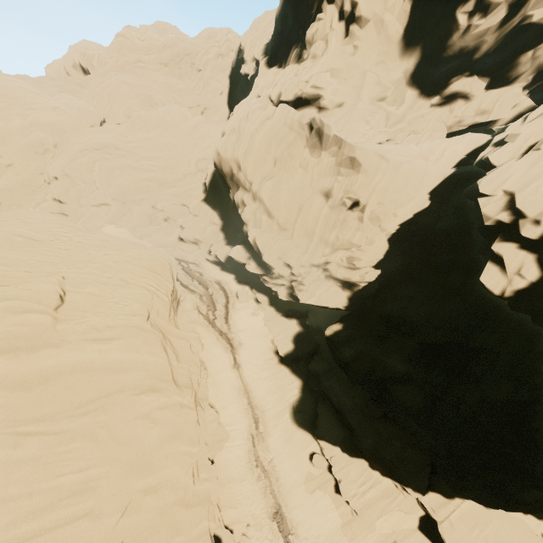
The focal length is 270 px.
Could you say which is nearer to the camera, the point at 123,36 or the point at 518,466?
the point at 518,466

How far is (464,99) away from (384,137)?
872 cm

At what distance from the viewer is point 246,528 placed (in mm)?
17031

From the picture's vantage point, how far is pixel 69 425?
1000cm

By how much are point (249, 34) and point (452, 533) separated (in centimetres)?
5576

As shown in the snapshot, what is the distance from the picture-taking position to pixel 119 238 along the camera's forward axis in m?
21.1

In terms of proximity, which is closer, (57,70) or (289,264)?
(289,264)

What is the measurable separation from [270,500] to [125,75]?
54.8m

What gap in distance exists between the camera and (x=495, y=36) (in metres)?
20.8

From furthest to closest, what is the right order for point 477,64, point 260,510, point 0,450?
point 477,64 → point 260,510 → point 0,450

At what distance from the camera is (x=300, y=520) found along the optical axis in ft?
59.4

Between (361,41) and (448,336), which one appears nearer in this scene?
(448,336)

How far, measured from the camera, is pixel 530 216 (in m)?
11.6

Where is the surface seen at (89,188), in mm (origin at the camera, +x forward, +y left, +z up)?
(33031, 22141, 10064)

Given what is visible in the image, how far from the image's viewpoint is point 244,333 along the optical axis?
27000 millimetres

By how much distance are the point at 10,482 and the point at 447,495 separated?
74.6 ft

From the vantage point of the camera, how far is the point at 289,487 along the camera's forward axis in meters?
19.3

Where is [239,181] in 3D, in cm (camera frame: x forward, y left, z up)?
(2434, 285, 810)

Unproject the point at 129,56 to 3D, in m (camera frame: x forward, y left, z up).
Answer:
(44.34, 23.21, 35.13)

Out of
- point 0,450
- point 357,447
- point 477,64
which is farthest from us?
point 477,64

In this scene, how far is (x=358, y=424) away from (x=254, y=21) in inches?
2122

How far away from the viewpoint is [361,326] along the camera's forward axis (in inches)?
819

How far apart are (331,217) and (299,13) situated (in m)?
18.2
